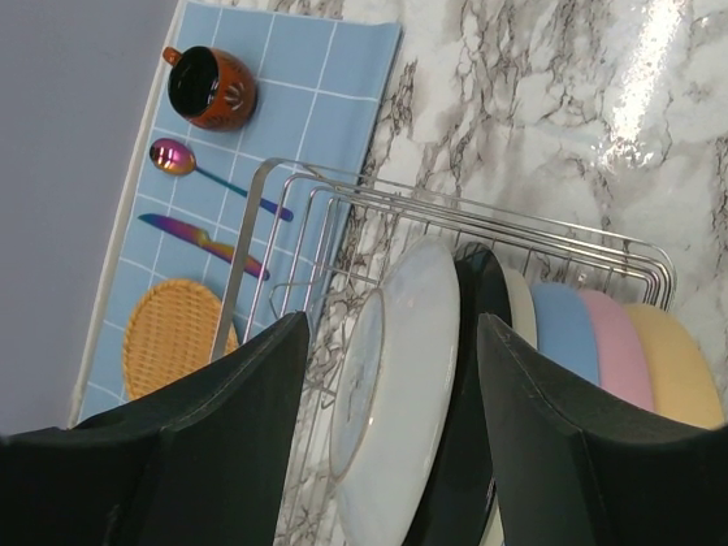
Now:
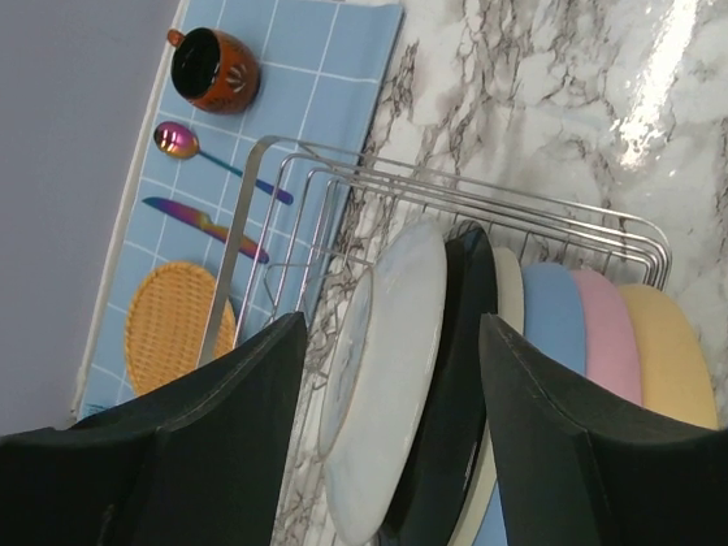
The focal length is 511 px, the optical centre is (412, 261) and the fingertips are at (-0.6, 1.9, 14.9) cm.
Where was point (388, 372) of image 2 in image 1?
[404, 395]
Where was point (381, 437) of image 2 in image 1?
[399, 459]
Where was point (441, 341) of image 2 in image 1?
[457, 361]
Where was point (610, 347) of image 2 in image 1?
[621, 365]
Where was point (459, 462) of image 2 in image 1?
[479, 479]
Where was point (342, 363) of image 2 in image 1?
[351, 382]
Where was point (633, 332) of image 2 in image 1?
[643, 353]
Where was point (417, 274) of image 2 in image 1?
[430, 298]
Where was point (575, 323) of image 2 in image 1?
[587, 344]
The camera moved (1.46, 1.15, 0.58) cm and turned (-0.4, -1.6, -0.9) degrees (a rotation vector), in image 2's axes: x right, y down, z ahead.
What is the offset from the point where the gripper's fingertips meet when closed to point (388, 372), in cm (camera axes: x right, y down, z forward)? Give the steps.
In image 1: (404, 395)
Lens distortion: small
Without the rotation = (404, 395) rotated by (0.4, 1.6, 0.9) degrees = (416, 391)
Parallax in x = 416 - 388 = 28 px
Pixels from centre = 416 - 412 = 4 px
Depth = (focal length * move right - pixels from centre * move ahead) / parallax = (511 * 1.46 - 4 * 0.58) / 28 = (746.06 - 2.32) / 28 = 743.74 / 28 = 26.6 cm
Right of the camera = (x - centre x) * depth / focal length = (388 - 412) * 26.6 / 511 = -1.2 cm
Down from the camera = (y - centre y) * depth / focal length = (372 - 261) * 26.6 / 511 = 5.8 cm
From the fingertips = (right, down, depth) - fingertips = (-1.2, 5.8, 26.6) - (-0.6, 1.9, 14.9) = (-0.6, 3.9, 11.7) cm
If I closed now, would that point be between the fingertips? no
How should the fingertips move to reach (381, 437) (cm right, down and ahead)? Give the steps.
In image 1: (399, 459)
Lens distortion: small
Without the rotation = (399, 459) rotated by (0.4, 1.6, 0.9) degrees = (410, 455)
Parallax in x = 410 - 381 = 29 px
Pixels from centre = 410 - 412 = -2 px
Depth = (focal length * move right - pixels from centre * move ahead) / parallax = (511 * 1.46 - (-2) * 0.58) / 29 = (746.06 - (-1.16)) / 29 = 747.22 / 29 = 25.8 cm
Right of the camera = (x - centre x) * depth / focal length = (381 - 412) * 25.8 / 511 = -1.6 cm
Down from the camera = (y - centre y) * depth / focal length = (437 - 261) * 25.8 / 511 = 8.9 cm
From the fingertips = (right, down, depth) - fingertips = (-1.6, 8.9, 25.8) - (-0.6, 1.9, 14.9) = (-1.0, 7.0, 10.9) cm
If I closed now, would that point be between the fingertips? no
